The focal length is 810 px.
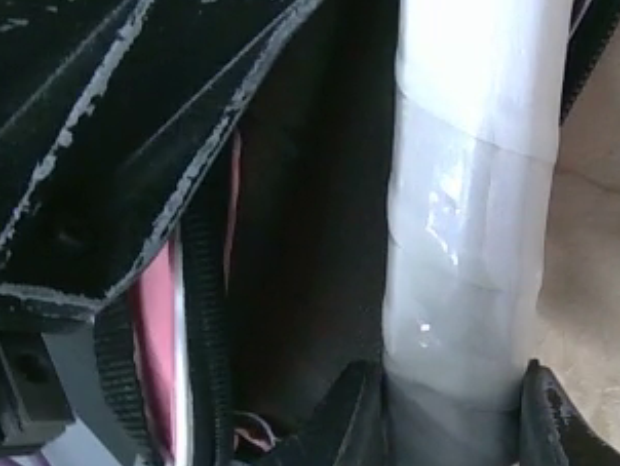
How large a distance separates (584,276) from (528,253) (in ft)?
0.215

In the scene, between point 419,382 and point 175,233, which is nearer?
point 419,382

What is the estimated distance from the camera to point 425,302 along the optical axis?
0.414 feet

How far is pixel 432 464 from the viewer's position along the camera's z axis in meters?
0.132

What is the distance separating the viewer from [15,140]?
0.117 meters

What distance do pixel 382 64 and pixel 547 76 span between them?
80 millimetres

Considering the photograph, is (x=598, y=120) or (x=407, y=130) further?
(x=598, y=120)

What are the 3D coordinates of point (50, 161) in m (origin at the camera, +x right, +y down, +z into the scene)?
(-0.035, -0.010, 0.120)

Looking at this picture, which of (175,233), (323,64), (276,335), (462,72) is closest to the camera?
(462,72)

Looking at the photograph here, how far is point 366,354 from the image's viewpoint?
0.237m

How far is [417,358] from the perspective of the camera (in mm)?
129

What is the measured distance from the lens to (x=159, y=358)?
16.7cm

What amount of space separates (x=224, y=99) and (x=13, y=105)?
30mm

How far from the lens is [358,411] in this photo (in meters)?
0.115

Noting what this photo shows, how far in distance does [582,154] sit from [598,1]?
34mm

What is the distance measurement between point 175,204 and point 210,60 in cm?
2.3

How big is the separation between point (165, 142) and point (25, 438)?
49 millimetres

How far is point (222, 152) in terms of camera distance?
5.93 inches

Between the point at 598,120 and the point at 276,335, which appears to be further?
the point at 276,335

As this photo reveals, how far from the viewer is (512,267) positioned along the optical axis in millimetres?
123

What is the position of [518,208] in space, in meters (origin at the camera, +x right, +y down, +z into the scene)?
(0.032, -0.004, 0.121)

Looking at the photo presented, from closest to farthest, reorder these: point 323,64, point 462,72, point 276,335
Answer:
point 462,72, point 323,64, point 276,335

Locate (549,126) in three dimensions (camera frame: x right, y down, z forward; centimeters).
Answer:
(3.7, -1.6, 12.1)
